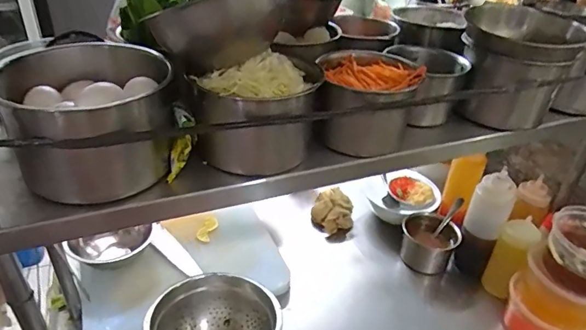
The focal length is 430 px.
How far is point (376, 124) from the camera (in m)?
0.488
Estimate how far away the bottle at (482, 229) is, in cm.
89.9
